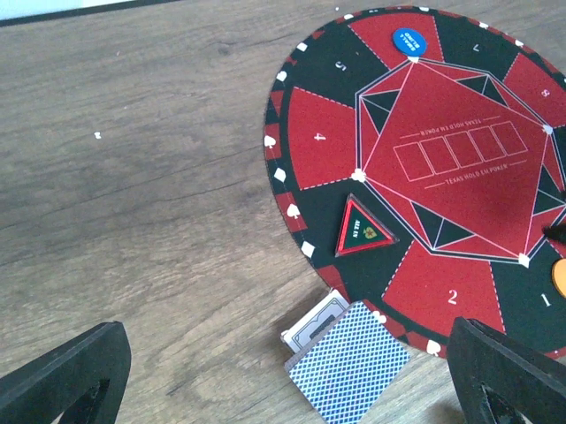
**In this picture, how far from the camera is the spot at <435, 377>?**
32.2 cm

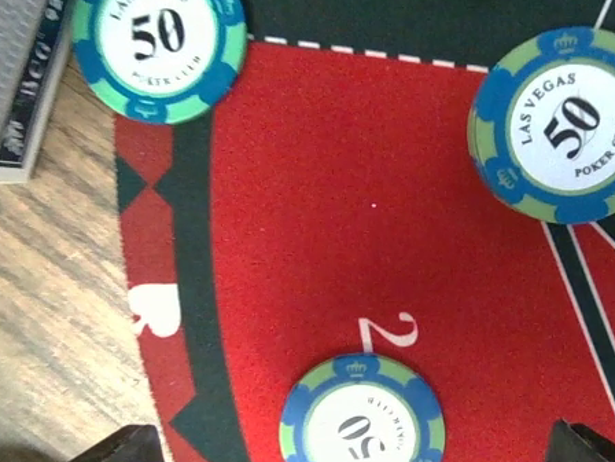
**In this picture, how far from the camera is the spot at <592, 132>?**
10.7 cm

